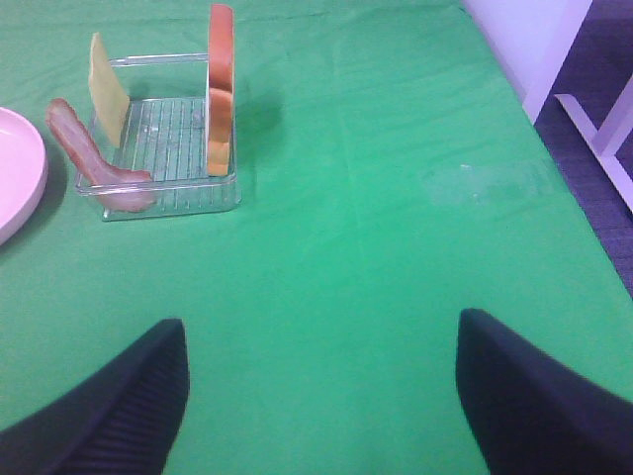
Which way along the image's horizontal axis does the bread slice seen at (220, 89) need to go to meet the bacon strip seen at (84, 152)? Select left or right.
A) right
B) left
Answer: B) left
Would the fingertips undershoot the level of the bacon strip seen at (84, 152) were the gripper moved 7 in forward along its axis?
A) No
B) Yes
Answer: B) Yes
Should the gripper move up or down in the image if it needs to get closer to the bread slice seen at (220, 89)?
A) up
B) down
Answer: A) up
